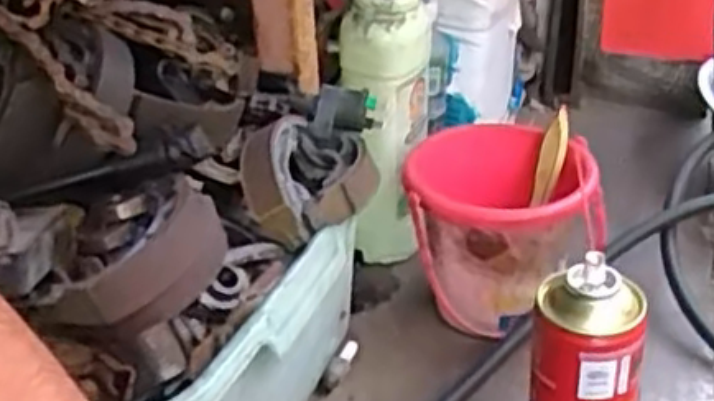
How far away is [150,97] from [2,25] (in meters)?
0.090

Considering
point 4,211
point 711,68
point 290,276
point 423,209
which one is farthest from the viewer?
point 711,68

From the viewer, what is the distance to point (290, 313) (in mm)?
611

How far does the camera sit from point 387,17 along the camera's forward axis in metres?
0.781

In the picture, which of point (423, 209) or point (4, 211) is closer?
point (4, 211)

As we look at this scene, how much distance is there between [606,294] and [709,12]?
65.3cm

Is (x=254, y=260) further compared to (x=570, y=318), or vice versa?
(x=254, y=260)

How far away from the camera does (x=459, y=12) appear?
0.948 m

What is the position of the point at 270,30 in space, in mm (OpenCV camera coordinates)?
(-65, -130, 757)

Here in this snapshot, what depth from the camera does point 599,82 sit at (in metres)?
1.188

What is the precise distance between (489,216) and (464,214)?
0.019 metres

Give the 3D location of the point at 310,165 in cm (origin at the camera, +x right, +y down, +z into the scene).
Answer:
(-3.3, -2.6, 72.2)

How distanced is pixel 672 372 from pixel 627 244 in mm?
122

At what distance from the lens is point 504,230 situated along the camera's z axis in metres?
0.737

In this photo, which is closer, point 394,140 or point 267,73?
point 267,73

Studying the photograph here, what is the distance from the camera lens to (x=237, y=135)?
67.8 centimetres

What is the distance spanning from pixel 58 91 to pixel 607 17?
76.1 centimetres

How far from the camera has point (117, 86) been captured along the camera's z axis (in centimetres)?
60.6

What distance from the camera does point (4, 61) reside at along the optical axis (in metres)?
0.598

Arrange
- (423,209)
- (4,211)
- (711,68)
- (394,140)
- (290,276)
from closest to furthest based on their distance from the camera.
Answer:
(4,211), (290,276), (423,209), (394,140), (711,68)

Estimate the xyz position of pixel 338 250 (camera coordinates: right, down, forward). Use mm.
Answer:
(-11, 33, 666)

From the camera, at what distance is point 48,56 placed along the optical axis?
0.571 metres

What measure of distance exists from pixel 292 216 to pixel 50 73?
0.556 ft
